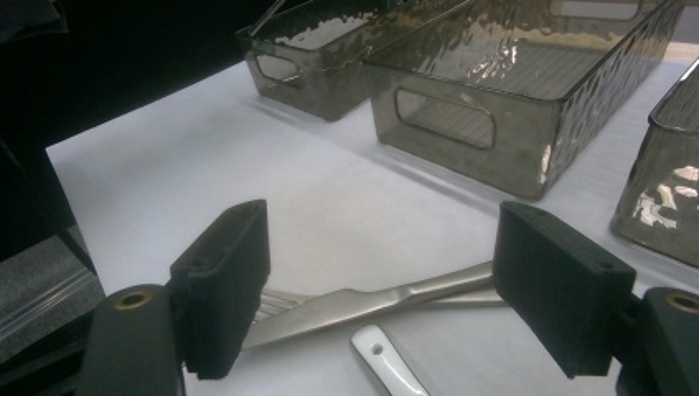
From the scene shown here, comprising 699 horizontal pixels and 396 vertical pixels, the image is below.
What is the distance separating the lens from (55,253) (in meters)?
1.381

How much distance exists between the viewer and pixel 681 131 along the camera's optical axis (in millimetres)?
158

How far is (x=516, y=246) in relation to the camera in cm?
9.0

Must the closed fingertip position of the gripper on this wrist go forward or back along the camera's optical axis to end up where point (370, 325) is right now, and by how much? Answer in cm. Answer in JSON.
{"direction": "forward", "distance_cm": 7.6}

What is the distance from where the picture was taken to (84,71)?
1037mm

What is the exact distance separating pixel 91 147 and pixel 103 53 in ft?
2.600

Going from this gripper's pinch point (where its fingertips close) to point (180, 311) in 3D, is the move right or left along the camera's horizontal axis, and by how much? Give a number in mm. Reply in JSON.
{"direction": "left", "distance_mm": 40}

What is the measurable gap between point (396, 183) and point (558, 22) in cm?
28.9

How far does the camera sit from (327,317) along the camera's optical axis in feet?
0.627

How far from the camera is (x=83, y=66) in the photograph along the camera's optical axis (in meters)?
1.031

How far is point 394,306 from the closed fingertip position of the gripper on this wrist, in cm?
9.7

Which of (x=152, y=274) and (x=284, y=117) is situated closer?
(x=152, y=274)

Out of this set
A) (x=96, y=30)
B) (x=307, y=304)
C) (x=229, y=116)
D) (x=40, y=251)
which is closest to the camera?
(x=307, y=304)

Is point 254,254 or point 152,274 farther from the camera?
point 152,274

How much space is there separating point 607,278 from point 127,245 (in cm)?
32.1

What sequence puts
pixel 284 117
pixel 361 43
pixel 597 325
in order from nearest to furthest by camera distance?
1. pixel 597 325
2. pixel 361 43
3. pixel 284 117

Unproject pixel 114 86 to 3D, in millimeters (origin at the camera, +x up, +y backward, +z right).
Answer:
(337, -1075, -708)

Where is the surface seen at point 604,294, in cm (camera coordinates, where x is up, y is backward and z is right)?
(-1.8, -6.7, 4.8)

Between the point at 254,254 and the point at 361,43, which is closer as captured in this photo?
the point at 254,254

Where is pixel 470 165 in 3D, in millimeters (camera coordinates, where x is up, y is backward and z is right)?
(24, -262, 89)

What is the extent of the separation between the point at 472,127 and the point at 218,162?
9.63 inches

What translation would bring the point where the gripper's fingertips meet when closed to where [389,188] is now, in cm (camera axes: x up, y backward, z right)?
(1.4, -16.9, 2.3)

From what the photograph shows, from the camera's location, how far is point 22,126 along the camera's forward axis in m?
1.059

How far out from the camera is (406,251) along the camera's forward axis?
23.3 cm

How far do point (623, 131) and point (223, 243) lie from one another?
0.323m

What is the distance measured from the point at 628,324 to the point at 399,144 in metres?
0.255

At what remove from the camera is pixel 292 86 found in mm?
385
